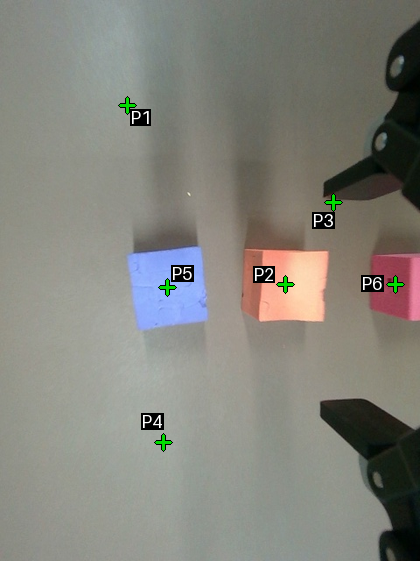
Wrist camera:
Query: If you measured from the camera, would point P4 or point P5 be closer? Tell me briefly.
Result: Out of point P4 and point P5, closest to the camera is point P5.
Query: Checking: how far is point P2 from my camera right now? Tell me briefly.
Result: Looking through the camera, point P2 is about 293 mm away.
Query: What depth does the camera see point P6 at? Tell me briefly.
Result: The estimated depth of point P6 from the camera is 331 mm.
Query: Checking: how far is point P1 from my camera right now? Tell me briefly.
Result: Point P1 appears at a camera distance of 307 mm.
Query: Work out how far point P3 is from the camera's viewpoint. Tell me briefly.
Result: The camera is separated from point P3 by 351 mm.
